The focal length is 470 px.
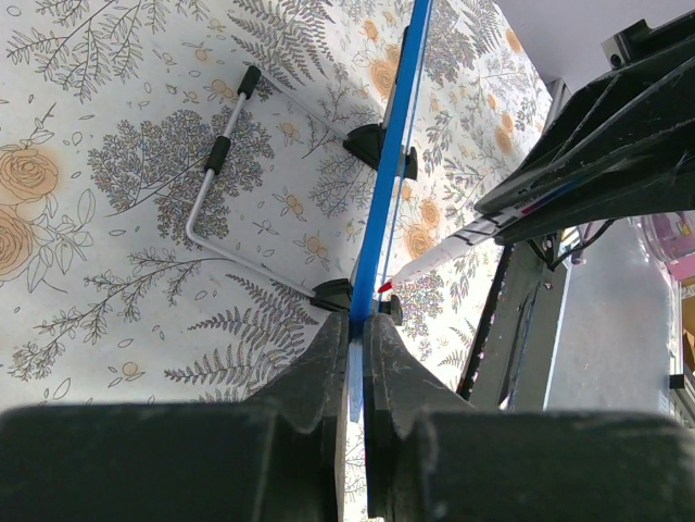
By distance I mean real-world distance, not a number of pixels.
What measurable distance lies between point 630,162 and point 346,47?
0.332 meters

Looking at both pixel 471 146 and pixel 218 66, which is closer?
pixel 218 66

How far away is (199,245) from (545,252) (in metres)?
0.460

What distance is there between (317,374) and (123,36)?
299mm

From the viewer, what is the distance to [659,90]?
0.150 meters

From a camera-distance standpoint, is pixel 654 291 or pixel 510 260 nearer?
pixel 510 260

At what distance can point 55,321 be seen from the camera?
0.241 m

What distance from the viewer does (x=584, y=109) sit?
0.206 meters

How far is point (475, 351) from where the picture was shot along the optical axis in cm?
46.4

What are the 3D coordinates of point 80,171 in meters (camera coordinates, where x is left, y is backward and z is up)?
(0.148, -0.266, 0.050)

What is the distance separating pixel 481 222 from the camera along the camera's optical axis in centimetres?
20.1

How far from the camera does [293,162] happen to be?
368mm

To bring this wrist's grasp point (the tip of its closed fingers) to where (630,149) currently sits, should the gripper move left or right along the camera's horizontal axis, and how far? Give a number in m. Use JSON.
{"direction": "right", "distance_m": 0.097}

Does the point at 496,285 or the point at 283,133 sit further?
the point at 496,285

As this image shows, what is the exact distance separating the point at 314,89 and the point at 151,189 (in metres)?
0.178

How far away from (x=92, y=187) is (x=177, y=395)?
0.126 m

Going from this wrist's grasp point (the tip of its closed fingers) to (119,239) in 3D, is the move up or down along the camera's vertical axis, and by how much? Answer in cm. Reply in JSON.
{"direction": "up", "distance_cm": 3.2}

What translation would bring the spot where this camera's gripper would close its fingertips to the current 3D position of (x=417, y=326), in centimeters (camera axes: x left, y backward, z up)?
(-5.8, -26.6, -3.8)

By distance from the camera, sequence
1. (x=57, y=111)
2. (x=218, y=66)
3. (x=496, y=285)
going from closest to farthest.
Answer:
(x=57, y=111) < (x=218, y=66) < (x=496, y=285)

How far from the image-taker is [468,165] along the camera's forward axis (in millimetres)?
541

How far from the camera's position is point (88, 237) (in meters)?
0.260

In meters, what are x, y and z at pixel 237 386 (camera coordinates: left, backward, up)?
(0.069, -0.294, -0.078)

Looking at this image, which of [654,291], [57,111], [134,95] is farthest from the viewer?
[654,291]

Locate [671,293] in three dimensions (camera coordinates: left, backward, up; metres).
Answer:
(-0.703, -0.971, -0.069)

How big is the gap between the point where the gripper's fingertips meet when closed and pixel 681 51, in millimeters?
150

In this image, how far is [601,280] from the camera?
28.40 inches

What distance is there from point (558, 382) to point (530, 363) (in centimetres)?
6.6
